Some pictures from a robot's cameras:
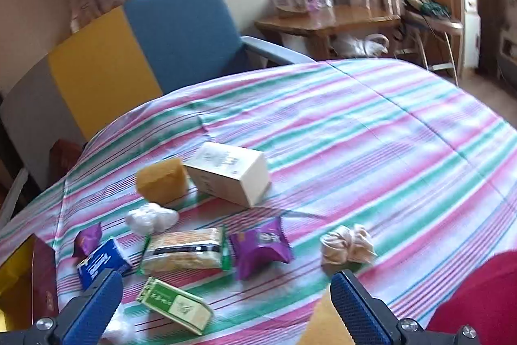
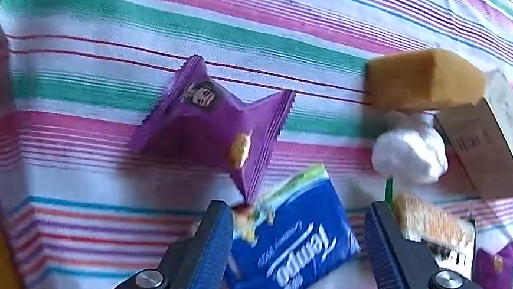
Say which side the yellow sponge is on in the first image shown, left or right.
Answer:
left
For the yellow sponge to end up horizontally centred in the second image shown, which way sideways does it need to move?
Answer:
left
